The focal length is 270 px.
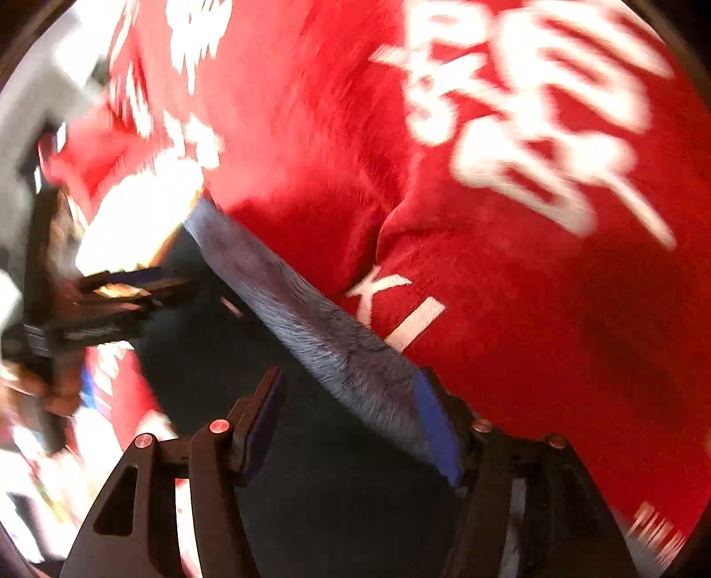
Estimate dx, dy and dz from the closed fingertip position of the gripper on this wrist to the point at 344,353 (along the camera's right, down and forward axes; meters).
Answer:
(-0.004, -0.006, 0.034)

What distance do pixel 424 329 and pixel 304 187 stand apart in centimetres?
20.4

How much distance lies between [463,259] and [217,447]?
0.214 metres

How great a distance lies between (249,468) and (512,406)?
176 millimetres

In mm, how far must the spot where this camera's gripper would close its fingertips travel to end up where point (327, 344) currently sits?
42

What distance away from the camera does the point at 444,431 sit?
0.076m

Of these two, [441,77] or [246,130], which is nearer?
[441,77]

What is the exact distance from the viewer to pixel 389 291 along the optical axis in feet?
0.769

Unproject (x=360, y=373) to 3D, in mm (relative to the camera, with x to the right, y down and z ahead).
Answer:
(7, 41, 157)

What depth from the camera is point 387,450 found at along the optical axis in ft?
0.527

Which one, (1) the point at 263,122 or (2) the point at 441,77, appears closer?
(2) the point at 441,77

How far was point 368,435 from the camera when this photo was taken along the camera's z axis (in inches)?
6.62

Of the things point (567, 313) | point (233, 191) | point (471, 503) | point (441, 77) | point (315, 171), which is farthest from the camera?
point (233, 191)

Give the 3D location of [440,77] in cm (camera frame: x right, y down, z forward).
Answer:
(5.5, -13.7, 11.8)

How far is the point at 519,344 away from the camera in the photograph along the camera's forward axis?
0.175m

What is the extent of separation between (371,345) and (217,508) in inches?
5.30

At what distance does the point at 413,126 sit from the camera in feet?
0.530

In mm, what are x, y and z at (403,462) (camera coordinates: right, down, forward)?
(35, 103, 154)

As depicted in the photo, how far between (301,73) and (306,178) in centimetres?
12.7

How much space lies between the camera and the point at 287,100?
203 millimetres

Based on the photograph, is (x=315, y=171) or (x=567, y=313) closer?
(x=567, y=313)

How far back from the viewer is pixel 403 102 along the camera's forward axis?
151 mm

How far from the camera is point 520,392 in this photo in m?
0.162

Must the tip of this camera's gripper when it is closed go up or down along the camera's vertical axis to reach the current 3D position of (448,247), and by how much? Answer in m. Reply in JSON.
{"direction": "up", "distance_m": 0.084}

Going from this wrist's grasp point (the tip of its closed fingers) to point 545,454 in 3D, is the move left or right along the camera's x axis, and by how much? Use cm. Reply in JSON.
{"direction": "right", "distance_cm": 5.7}

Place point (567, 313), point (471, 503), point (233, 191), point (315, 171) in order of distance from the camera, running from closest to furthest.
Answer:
point (471, 503) → point (567, 313) → point (315, 171) → point (233, 191)

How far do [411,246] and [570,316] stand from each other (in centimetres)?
15.4
